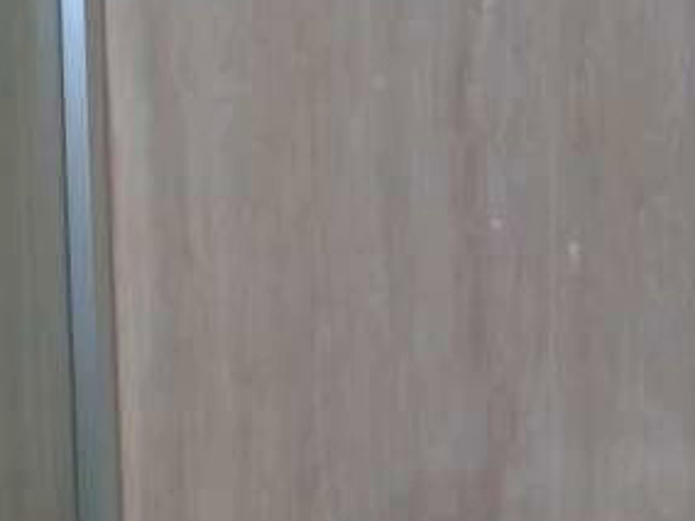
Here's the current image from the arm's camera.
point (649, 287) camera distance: 0.758 m
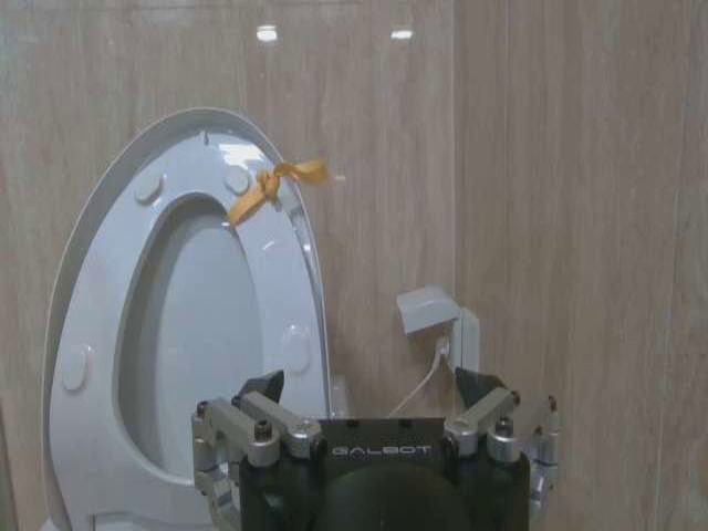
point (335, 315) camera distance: 0.817 m
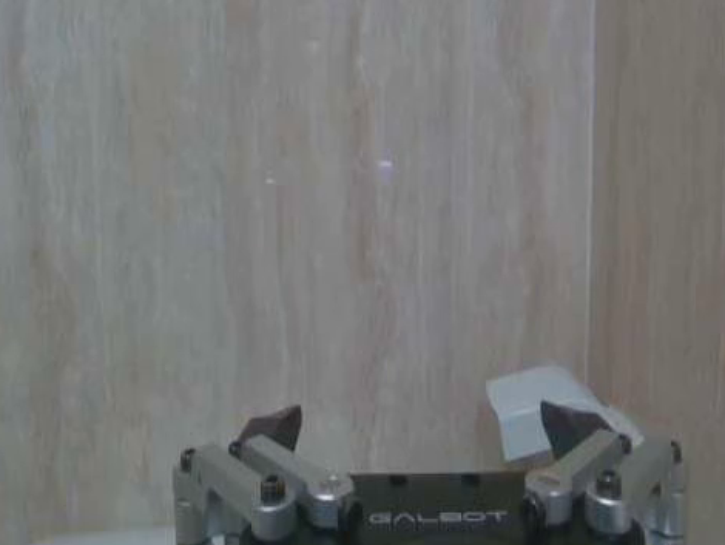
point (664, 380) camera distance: 0.442 m
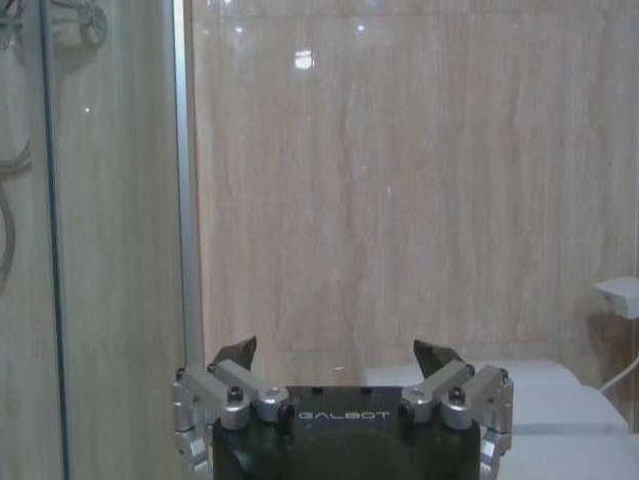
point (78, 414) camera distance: 0.472 m
